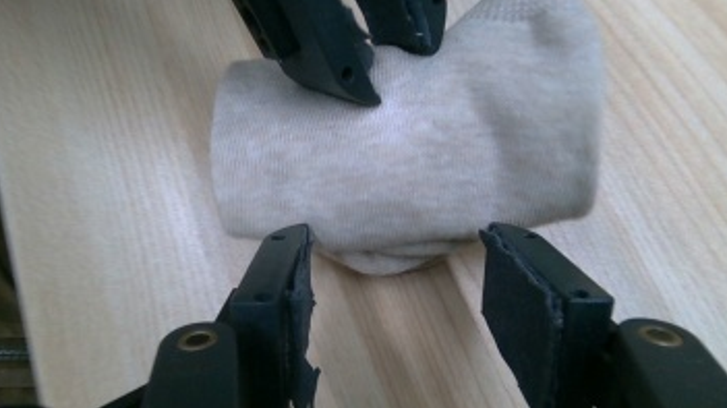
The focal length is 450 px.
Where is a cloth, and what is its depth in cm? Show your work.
Location: (471, 152)
Edges: (215, 200), (602, 78)
Size in the image = √((602 − 215)² + (200 − 78)²) = 406 px
Physical size ≈ 8.5 cm
Depth = focal length × physical size / size in the image = 450 × 8.5 / 406 = 9.4 cm
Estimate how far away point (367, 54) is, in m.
0.103
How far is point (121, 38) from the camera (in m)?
0.143
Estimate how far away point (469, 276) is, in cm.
11.9
